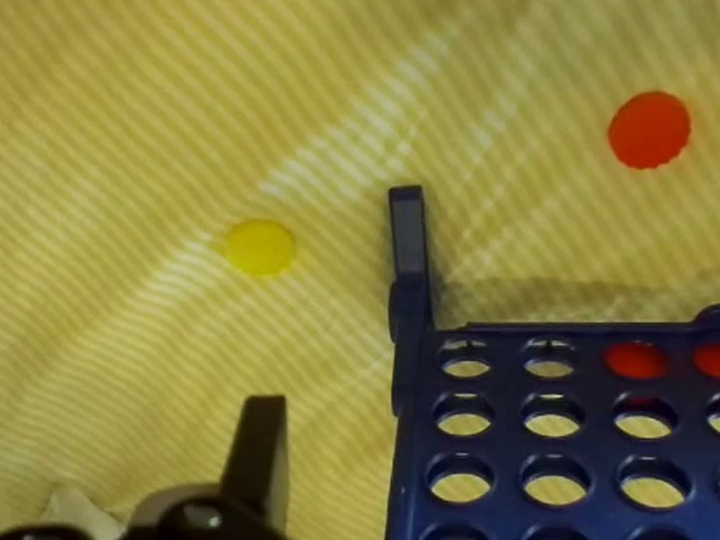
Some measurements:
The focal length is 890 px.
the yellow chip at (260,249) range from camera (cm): 41.1
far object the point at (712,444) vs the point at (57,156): point at (57,156)
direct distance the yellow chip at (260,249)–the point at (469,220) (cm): 9.7
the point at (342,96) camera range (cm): 36.4
